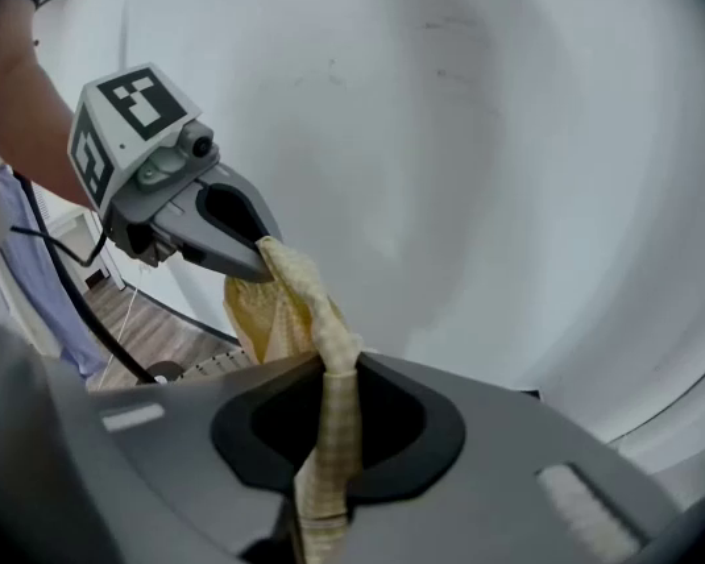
Query: the camera and pixel (330, 281) less than 31 cm apart?
A: Yes
B: No
Result: B
Query: Which is at less depth: pixel (328, 265) or pixel (482, 165)?
A: pixel (328, 265)
B: pixel (482, 165)
Result: B
Query: If I'm looking through this camera, how far away is pixel (415, 283)?
A: 70.5 cm
B: 42.8 cm
Result: B
